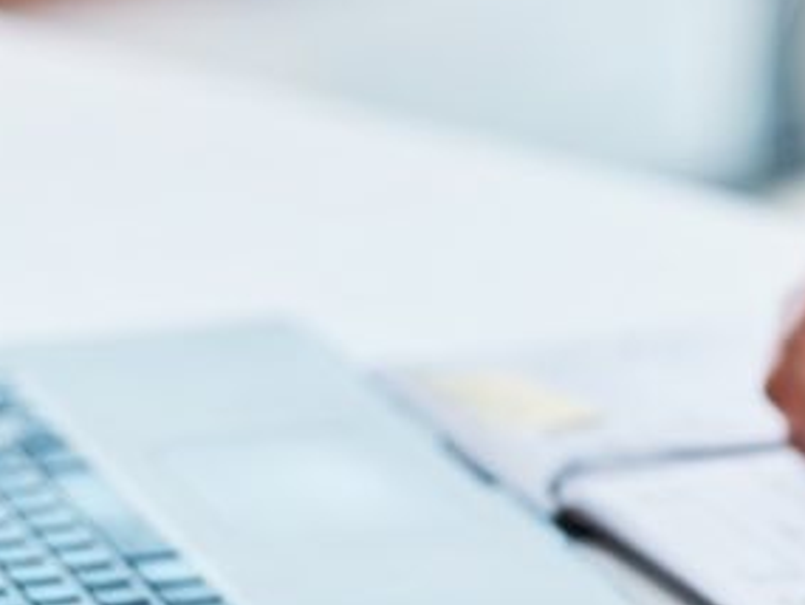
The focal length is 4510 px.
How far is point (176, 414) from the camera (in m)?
1.34
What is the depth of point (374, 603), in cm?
122.2
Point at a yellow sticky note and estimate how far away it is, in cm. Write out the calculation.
Location: (512, 400)
Opposite edges: (427, 380), (600, 419)
Size in pixels = √((600 - 427)² + (419 - 380)²) = 177 px
Actual size ≈ 5.4 cm
Depth = focal length × actual size / size in pixels = 4510 × 5.4 / 177 = 137.6 cm
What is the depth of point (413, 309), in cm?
149.0
